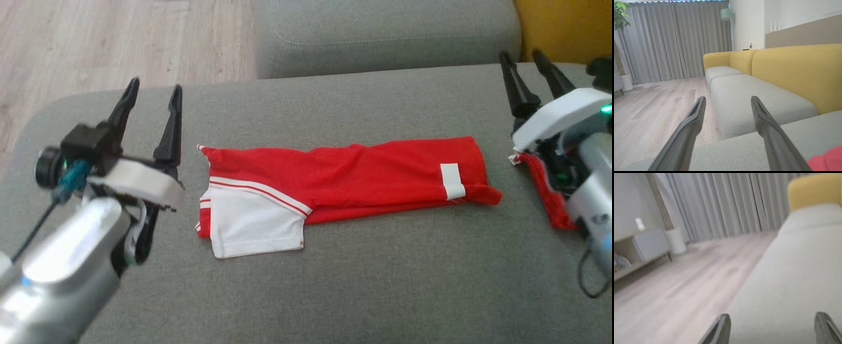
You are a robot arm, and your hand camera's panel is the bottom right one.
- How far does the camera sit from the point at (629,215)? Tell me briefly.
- The distance from the camera to the point at (629,215) is 316.9 cm.
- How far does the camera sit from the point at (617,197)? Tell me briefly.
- The distance from the camera to the point at (617,197) is 306.2 cm.
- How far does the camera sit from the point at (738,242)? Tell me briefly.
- The distance from the camera to the point at (738,242) is 322.6 cm.
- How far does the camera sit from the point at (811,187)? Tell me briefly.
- The distance from the camera to the point at (811,187) is 244.2 cm.
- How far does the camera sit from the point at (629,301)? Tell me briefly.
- The distance from the camera to the point at (629,301) is 208.3 cm.
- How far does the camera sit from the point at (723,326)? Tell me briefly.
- The distance from the camera to the point at (723,326) is 10.0 cm.
